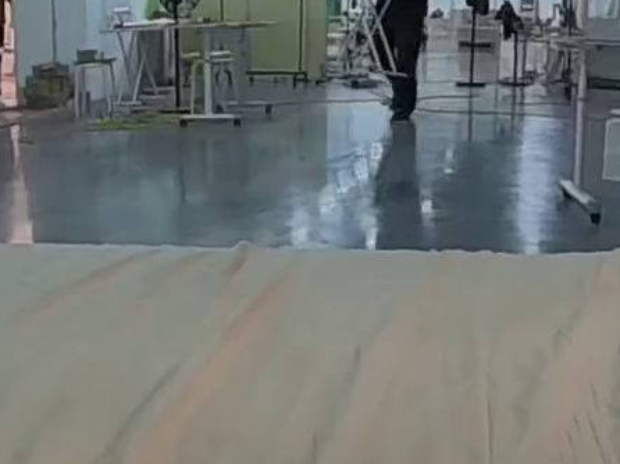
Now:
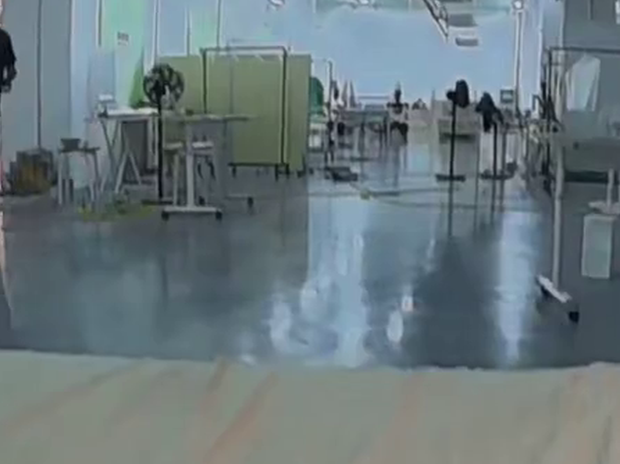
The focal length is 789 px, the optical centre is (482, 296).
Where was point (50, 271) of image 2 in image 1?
[68, 182]
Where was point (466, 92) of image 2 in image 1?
out of view
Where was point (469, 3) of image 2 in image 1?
out of view
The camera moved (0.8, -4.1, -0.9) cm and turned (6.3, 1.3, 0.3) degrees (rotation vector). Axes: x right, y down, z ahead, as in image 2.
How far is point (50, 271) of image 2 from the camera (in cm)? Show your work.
Match in image 1: (68, 182)
Lens distortion: too large to triangulate
Depth ≈ 386.6 cm
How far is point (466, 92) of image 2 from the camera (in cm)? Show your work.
Match in image 1: out of view, so can't triangulate
Depth ≈ 662.2 cm
